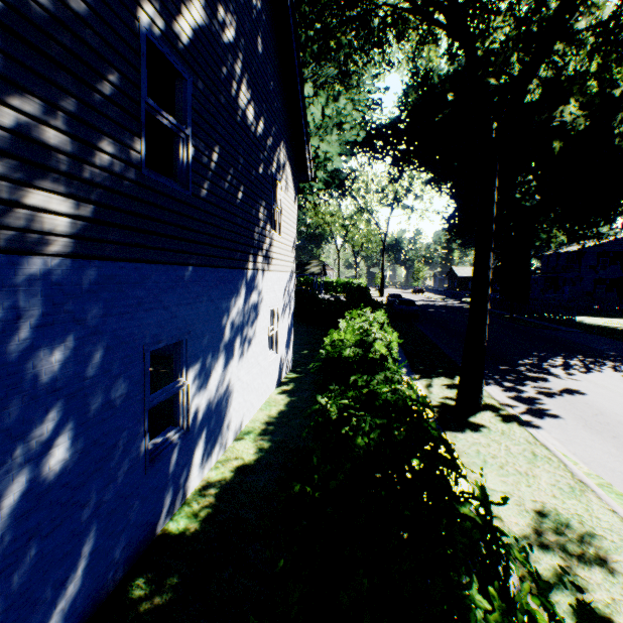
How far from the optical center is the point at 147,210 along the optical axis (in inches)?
144

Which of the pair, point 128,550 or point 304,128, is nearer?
point 128,550

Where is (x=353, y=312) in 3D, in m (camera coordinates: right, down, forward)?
(1.29, 0.02, 9.93)

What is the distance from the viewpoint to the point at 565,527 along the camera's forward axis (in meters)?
4.51

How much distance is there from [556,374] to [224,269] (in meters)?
13.3

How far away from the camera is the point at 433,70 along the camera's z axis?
1125 inches

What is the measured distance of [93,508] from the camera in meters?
3.16

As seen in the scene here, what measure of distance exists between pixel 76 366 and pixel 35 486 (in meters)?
0.95

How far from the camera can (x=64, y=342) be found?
2735 mm

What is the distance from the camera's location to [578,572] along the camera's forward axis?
151 inches

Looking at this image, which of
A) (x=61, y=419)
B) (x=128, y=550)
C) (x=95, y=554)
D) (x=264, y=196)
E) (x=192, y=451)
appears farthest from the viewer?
(x=264, y=196)

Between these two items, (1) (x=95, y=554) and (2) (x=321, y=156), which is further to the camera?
(2) (x=321, y=156)

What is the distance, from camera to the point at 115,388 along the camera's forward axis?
132 inches

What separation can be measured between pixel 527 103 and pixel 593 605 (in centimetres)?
3469

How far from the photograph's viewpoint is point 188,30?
13.9ft

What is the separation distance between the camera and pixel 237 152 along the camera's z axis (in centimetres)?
603

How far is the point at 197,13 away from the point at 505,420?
9.89m

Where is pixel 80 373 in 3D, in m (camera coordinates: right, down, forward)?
(-2.09, 0.56, 2.91)

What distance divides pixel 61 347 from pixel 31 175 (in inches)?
53.3

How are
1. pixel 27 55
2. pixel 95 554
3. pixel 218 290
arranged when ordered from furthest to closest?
pixel 218 290, pixel 95 554, pixel 27 55

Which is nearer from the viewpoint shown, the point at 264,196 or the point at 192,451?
the point at 192,451

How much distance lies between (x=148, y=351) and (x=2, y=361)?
1.58 meters

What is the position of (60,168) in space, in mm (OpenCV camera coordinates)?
(-2042, -1162, 2608)
